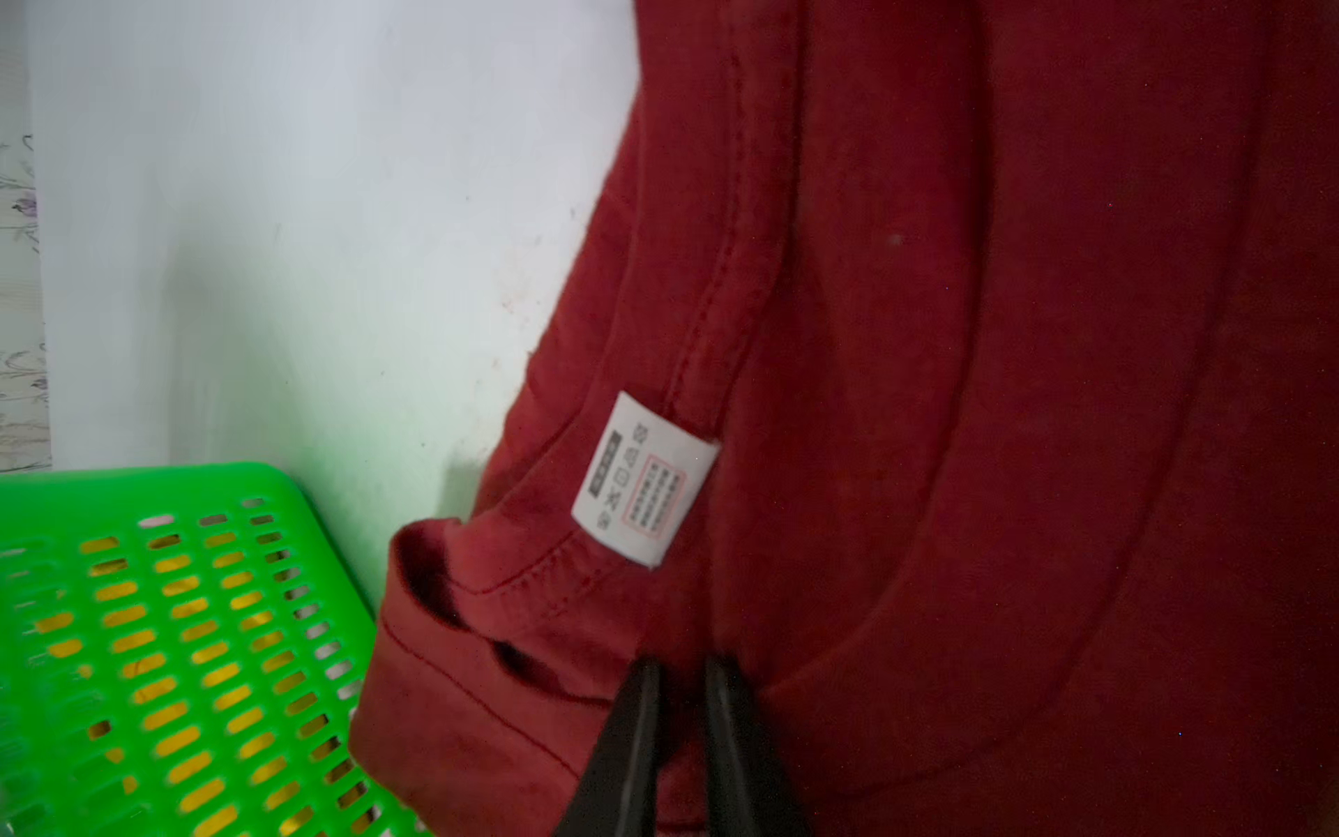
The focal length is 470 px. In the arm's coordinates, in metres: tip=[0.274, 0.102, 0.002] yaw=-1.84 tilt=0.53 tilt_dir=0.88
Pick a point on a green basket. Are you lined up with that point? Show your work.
Green basket: at (188, 626)
Spot straight below the gripper: (675, 683)
Offset right in the picture ≈ -0.162 m
Offset up in the picture ≈ -0.026 m (measured in the arm's xy plane; from this camera angle, the point appears above the landing spot)
Picture right, in the arm's axes = (cos(yaw), sin(yaw)) = (cos(-1.84), sin(-1.84)) = (-0.266, -0.964)
Picture up, in the arm's axes = (-sin(yaw), cos(yaw)) = (0.964, -0.266)
Move = offset right × picture right + offset up × picture up = -0.162 × (-0.266, -0.964) + (-0.026) × (0.964, -0.266) = (0.018, 0.163) m
New position = tip + move = (0.274, 0.102) + (0.018, 0.163) = (0.292, 0.265) m
Distance to move = √(0.018² + 0.163²) = 0.164 m
Lined up (within 0.02 m)? 0.164 ≥ 0.02, so no
